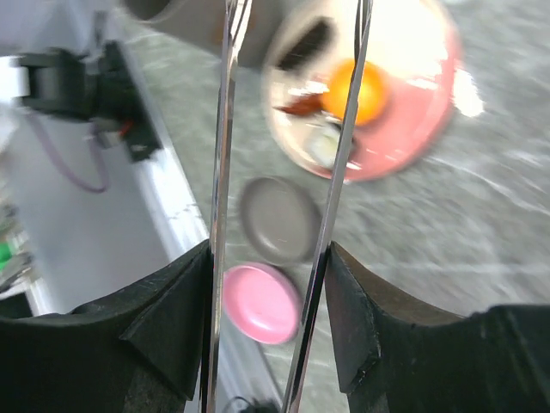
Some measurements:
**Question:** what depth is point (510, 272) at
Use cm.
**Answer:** The depth is 31.8 centimeters.

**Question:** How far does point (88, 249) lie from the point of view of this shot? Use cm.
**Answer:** That's 64.2 centimeters.

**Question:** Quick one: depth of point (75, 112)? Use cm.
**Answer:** It's about 43.5 centimeters away.

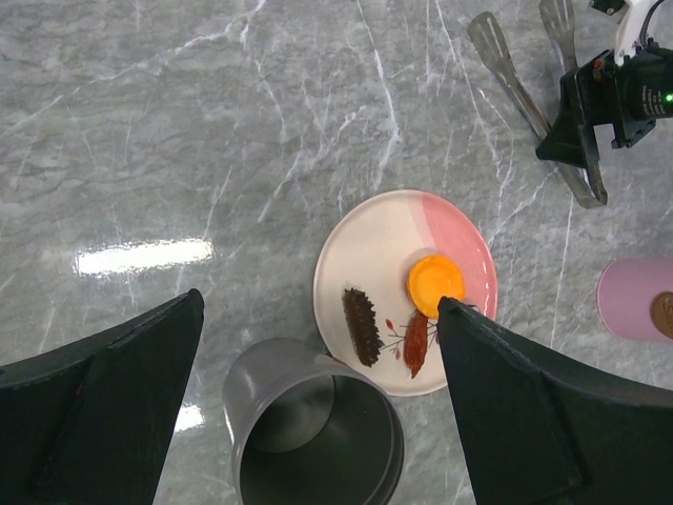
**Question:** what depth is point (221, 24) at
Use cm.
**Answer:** The depth is 39.5 centimeters.

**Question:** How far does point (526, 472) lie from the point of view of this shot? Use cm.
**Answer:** That's 8.0 centimeters.

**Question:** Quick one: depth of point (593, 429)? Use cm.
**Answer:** It's about 5.9 centimeters away.

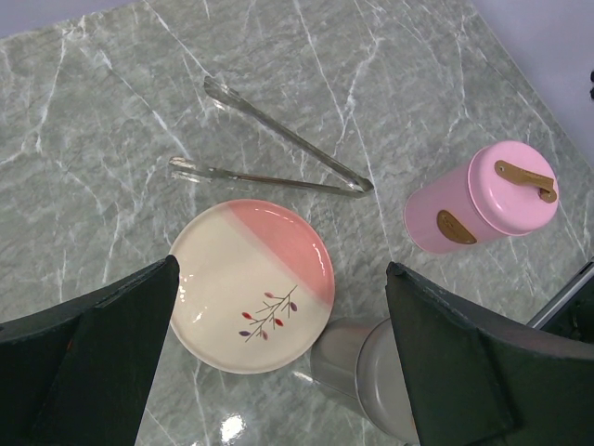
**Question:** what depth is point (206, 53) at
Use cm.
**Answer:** The depth is 52.1 centimeters.

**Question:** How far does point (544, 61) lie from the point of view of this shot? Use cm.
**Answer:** That's 69.2 centimeters.

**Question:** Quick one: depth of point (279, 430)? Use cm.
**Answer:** It's about 42.0 centimeters away.

